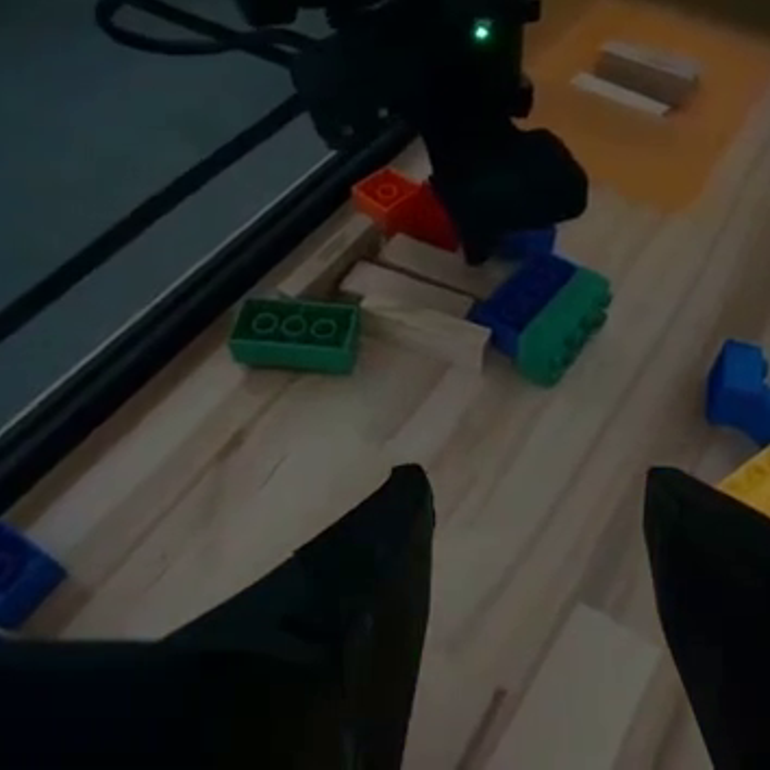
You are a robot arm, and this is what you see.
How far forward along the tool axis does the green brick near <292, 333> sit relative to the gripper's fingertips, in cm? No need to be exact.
27 centimeters
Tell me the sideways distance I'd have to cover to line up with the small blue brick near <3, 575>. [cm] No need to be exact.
21 centimeters to the left
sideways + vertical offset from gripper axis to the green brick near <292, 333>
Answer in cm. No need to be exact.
11 centimeters to the left, 5 centimeters down
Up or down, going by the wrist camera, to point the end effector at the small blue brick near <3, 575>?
down
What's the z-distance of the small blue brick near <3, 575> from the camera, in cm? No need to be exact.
29 centimeters
